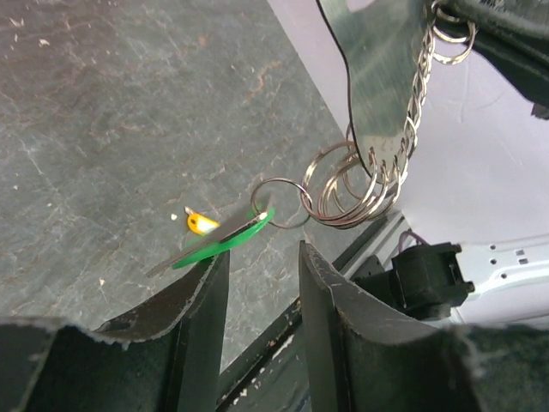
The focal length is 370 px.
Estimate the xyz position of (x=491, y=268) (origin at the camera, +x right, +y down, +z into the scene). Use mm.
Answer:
(245, 70, 420)

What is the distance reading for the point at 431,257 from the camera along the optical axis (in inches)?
17.39

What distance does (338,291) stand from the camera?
96mm

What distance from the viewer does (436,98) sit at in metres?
0.678

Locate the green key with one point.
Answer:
(229, 243)

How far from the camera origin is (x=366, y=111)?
0.089 metres

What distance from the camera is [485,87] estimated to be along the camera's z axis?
63.5 cm

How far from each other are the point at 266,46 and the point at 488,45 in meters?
0.561

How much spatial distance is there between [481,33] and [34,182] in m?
0.309

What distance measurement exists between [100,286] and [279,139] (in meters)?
0.351

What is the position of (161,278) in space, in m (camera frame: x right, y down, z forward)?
(-0.102, 0.066, 0.333)

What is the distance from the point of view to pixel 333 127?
71.5 centimetres

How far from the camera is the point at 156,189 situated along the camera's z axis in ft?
1.203

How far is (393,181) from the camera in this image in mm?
104

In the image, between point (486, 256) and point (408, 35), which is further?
point (486, 256)

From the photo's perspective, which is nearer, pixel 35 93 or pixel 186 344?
pixel 186 344

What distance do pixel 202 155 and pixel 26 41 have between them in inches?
7.73

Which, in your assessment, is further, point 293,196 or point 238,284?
point 293,196
